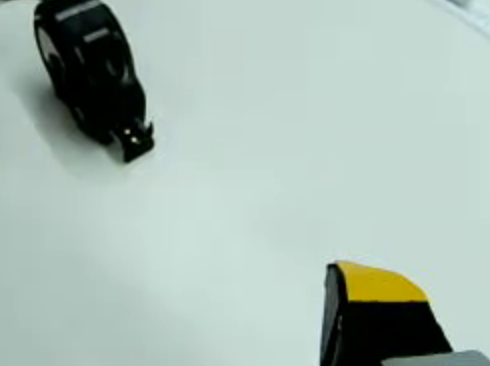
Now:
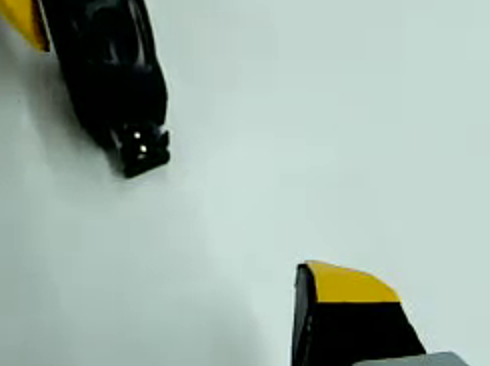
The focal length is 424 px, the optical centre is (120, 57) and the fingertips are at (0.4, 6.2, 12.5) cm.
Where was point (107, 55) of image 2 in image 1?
[105, 71]
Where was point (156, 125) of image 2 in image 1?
[141, 121]
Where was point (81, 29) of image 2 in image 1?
[83, 54]
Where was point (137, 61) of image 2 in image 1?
[123, 76]
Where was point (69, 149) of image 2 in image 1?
[73, 148]
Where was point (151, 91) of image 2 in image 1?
[136, 95]
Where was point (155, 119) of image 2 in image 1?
[138, 116]
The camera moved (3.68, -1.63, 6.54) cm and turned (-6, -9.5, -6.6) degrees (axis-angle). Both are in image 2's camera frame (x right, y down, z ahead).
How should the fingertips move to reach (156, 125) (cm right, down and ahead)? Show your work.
Same point in image 1: (141, 121)
Lens distortion: small
With the camera's turn undone = (141, 121) rotated by (6, 9.5, 6.6) degrees = (207, 83)
Parallax in x = 207 - 156 = 51 px
Pixels from centre = 207 - 120 = 87 px
Depth = (focal length · move right - pixels from centre · move ahead) / parallax = (424 · 3.68 - 87 · 6.54) / 51 = (1560.32 - 568.98) / 51 = 991.34 / 51 = 19.4 cm
Right of the camera = (x - centre x) · depth / focal length = (156 - 120) · 19.4 / 424 = 1.6 cm
Down from the camera = (y - centre y) · depth / focal length = (125 - 57) · 19.4 / 424 = 3.1 cm
Offset = (right, down, depth) - fingertips = (1.6, 3.1, 19.4) - (0.4, 6.2, 12.5) = (1.2, -3.1, 6.9) cm
Would closing now pinch that exact spot? no
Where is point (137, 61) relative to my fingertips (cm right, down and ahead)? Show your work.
Same point in image 1: (123, 76)
Lens distortion: small
With the camera's turn undone = (123, 76) rotated by (6, 9.5, 6.6) degrees = (194, 36)
Parallax in x = 194 - 137 = 57 px
Pixels from centre = 194 - 120 = 74 px
Depth = (focal length · move right - pixels from centre · move ahead) / parallax = (424 · 3.68 - 74 · 6.54) / 57 = (1560.32 - 483.96) / 57 = 1076.36 / 57 = 18.9 cm
Right of the camera = (x - centre x) · depth / focal length = (137 - 120) · 18.9 / 424 = 0.8 cm
Down from the camera = (y - centre y) · depth / focal length = (61 - 57) · 18.9 / 424 = 0.2 cm
Offset = (right, down, depth) - fingertips = (0.8, 0.2, 18.9) - (0.4, 6.2, 12.5) = (0.4, -6.0, 6.4) cm
Would closing now pinch that exact spot? no
